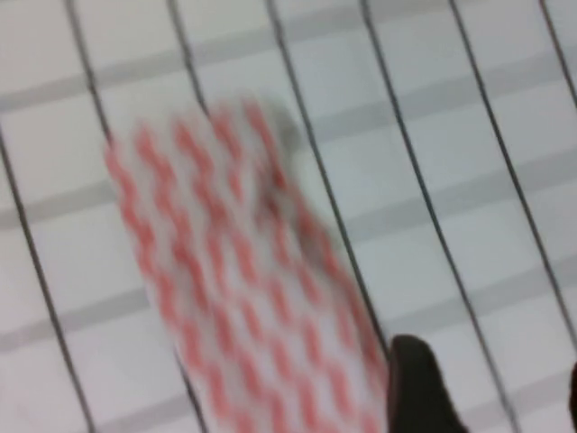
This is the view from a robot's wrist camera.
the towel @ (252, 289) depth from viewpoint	0.220 m
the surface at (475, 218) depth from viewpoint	0.235 m
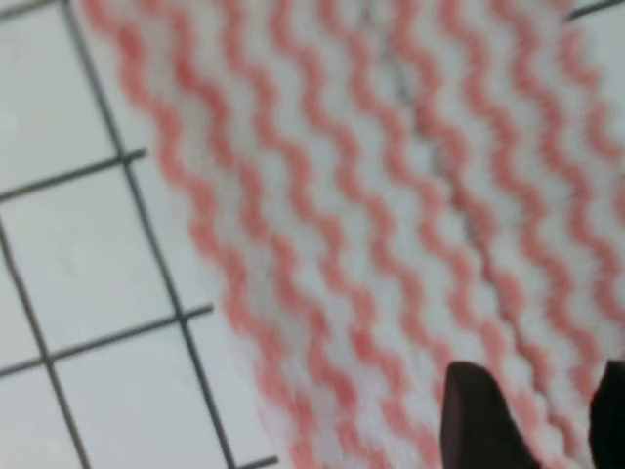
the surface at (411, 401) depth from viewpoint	0.171 m
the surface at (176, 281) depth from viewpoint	0.165 m
